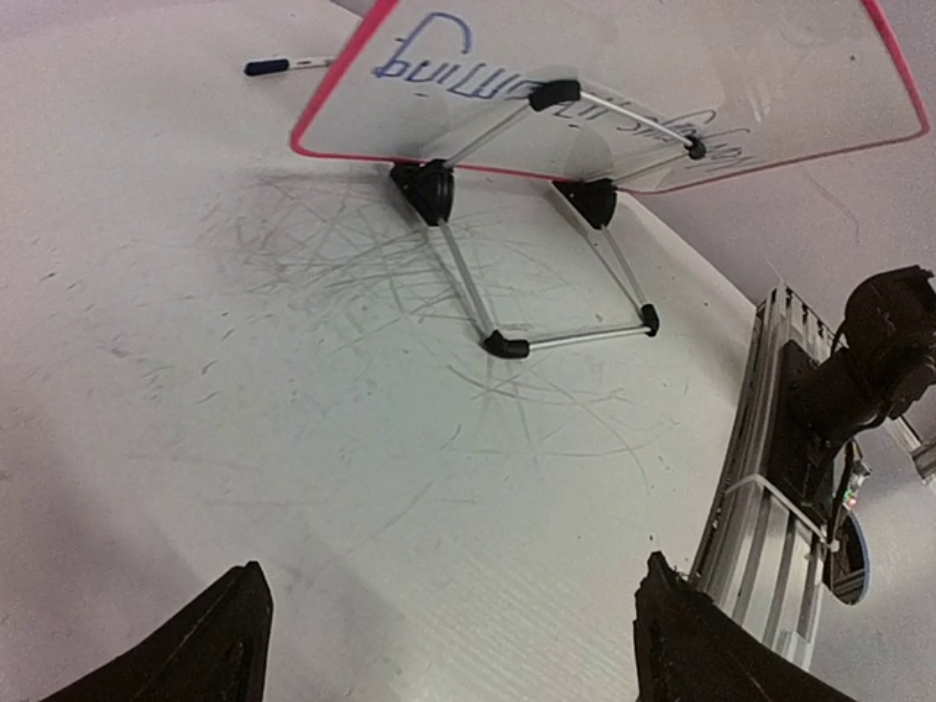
Q: Give the lateral move that would center the gripper on the whiteboard seen at (629, 59). (Unit: cm) Tell me briefly.
A: 7.8 centimeters right, approximately.
Q: Would a 9 centimeters advance of the TCP along its approach vector fall short of the whiteboard seen at (629, 59)?
A: yes
Q: For the gripper to line up with the whiteboard seen at (629, 59), what vertical move in the gripper's own frame is needed? (Unit: cm) Answer in a sentence.
A: Jog 12.1 centimeters up.
